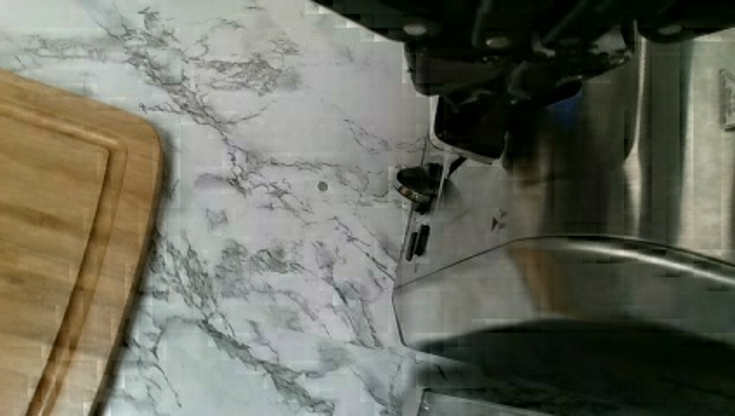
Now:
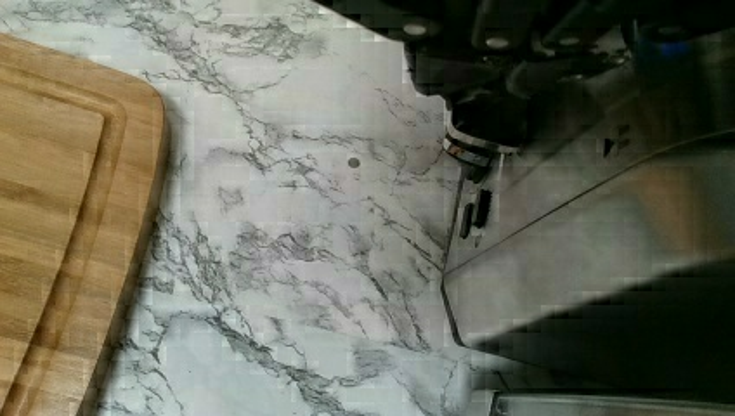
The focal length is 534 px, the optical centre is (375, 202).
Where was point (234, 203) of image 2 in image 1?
[219, 222]
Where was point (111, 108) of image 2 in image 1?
[115, 143]
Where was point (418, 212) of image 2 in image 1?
[377, 230]
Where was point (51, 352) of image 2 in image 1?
[70, 352]
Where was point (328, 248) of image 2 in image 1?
[299, 262]
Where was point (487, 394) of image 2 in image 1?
[418, 389]
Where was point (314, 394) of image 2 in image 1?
[285, 384]
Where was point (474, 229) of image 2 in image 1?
[415, 256]
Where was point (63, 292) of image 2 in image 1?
[78, 302]
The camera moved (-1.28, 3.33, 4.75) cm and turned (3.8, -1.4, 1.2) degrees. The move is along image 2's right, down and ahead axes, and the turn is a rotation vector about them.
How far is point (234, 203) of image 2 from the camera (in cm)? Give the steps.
In image 1: (219, 222)
Lens distortion: small
Without the rotation = (219, 222) rotated by (-3.8, 1.4, -1.2) degrees = (233, 260)
Shift in y = 260 - 203 = 57 px
Pixels from centre = 260 - 202 = 58 px
Depth = (focal length · move down - pixels from centre · move ahead) / shift = (534 · 3.33 - 58 · 4.75) / 57 = (1778.22 - 275.5) / 57 = 1502.72 / 57 = 26.4 cm
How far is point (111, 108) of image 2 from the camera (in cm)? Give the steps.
In image 1: (115, 143)
Lens distortion: small
Without the rotation = (115, 143) rotated by (-3.8, 1.4, -1.2) degrees = (131, 184)
Shift in y = 184 - 108 = 76 px
Pixels from centre = 184 - 202 = -18 px
Depth = (focal length · move down - pixels from centre · move ahead) / shift = (534 · 3.33 - (-18) · 4.75) / 76 = (1778.22 - (-85.5)) / 76 = 1863.72 / 76 = 24.5 cm
